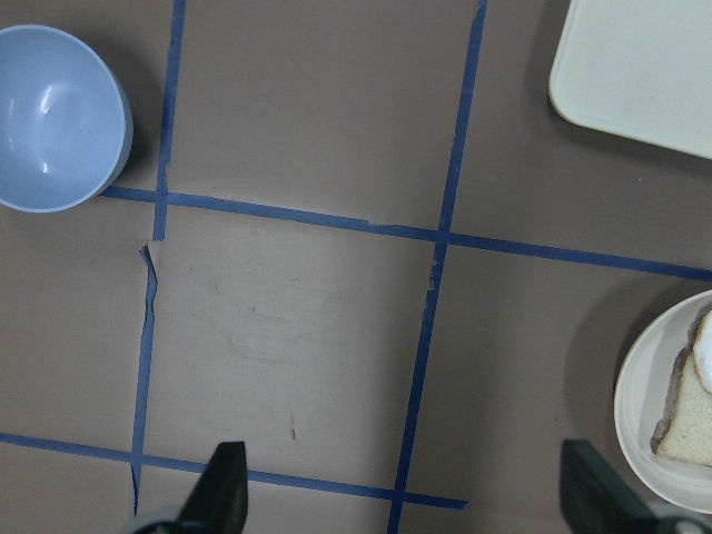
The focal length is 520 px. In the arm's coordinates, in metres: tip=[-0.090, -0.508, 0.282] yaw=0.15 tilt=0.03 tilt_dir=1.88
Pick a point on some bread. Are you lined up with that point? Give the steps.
Bread: pixel (683, 431)
Where the gripper would land: (377, 307)
Gap right in the picture: about 0.257 m
Gap up in the picture: about -0.109 m
Picture right, in the arm's axes = (cos(yaw), sin(yaw)) = (cos(0.15), sin(0.15)) = (0.989, 0.149)
Picture up, in the arm's axes = (-sin(yaw), cos(yaw)) = (-0.149, 0.989)
Move = gap right * picture right + gap up * picture up = 0.257 * (0.989, 0.149) + (-0.109) * (-0.149, 0.989) = (0.270, -0.070) m
Goal = tip + move = (-0.090, -0.508) + (0.270, -0.070) = (0.180, -0.578) m
Length of the move = sqrt(0.270^2 + (-0.070)^2) = 0.279 m
Lined up (within 0.02 m)? 0.279 >= 0.02, so no
